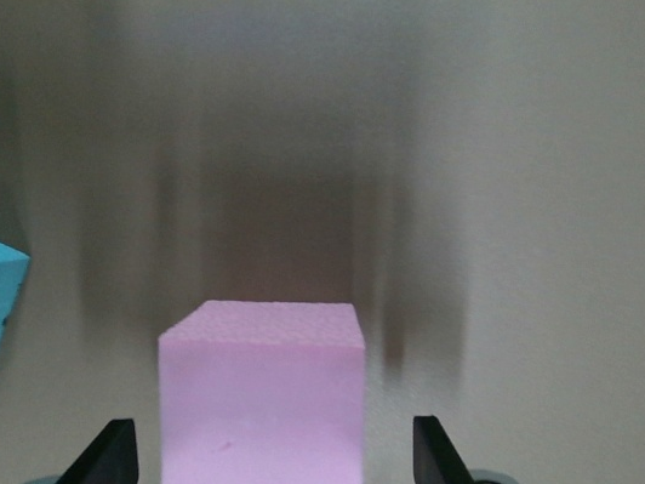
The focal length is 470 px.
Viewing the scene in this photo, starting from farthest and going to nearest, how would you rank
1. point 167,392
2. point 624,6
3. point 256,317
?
point 624,6
point 256,317
point 167,392

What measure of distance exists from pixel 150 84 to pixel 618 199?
187 millimetres

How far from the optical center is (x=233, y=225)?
0.18m

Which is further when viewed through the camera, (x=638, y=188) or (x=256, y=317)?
(x=638, y=188)

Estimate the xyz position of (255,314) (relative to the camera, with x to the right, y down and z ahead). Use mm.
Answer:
(-24, 25, 163)

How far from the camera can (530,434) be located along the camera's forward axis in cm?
18.9

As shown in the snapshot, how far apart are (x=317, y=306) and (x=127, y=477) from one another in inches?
3.37

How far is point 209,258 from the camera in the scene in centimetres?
18.6

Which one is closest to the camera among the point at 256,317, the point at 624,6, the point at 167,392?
the point at 167,392

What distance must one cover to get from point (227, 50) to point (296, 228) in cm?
7.4

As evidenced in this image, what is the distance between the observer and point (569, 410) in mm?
189

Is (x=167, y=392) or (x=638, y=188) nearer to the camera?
(x=167, y=392)

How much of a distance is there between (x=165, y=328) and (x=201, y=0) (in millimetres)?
129

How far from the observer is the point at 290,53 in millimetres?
181

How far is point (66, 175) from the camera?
0.605 ft

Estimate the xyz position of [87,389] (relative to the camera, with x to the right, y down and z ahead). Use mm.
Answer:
(-98, 62, 189)

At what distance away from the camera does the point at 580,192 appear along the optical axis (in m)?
0.18

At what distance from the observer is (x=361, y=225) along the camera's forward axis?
18.5cm

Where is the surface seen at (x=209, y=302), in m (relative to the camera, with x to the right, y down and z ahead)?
(-0.044, 0.024, 0.182)

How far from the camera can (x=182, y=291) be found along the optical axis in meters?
0.19

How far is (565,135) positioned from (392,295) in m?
0.09

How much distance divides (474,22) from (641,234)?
104 millimetres

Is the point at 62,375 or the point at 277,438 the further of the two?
the point at 62,375
